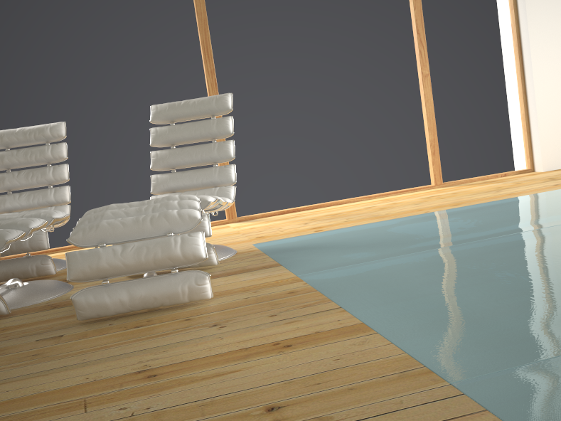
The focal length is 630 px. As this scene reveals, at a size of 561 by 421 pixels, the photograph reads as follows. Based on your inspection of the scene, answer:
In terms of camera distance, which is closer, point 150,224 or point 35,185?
point 150,224

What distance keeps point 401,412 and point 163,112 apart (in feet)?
9.98

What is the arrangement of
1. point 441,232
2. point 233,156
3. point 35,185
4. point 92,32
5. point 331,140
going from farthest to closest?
1. point 331,140
2. point 92,32
3. point 35,185
4. point 233,156
5. point 441,232

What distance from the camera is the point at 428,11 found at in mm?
5480

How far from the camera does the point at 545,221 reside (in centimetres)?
336

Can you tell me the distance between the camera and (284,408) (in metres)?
1.52

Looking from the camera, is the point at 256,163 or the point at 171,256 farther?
the point at 256,163

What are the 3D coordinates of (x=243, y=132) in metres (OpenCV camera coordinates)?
(-0.30, -0.64, 5.19)

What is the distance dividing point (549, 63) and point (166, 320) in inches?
182

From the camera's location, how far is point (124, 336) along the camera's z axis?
2326 mm

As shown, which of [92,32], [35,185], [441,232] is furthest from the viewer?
[92,32]

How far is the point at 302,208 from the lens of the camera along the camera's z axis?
17.5 feet

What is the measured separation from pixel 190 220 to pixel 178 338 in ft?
2.04

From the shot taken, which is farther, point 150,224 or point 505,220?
point 505,220

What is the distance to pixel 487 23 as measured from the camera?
5621 millimetres

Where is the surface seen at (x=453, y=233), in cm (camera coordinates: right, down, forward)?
(93, 12, 339)

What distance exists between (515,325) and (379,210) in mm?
2856

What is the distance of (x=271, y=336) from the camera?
2086 mm

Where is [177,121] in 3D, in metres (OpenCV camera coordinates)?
(-0.67, -0.58, 4.11)

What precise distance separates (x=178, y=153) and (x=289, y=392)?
8.47 ft

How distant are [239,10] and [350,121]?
1.31 meters

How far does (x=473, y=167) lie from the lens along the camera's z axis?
5.70 meters

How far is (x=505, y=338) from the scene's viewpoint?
69.4 inches
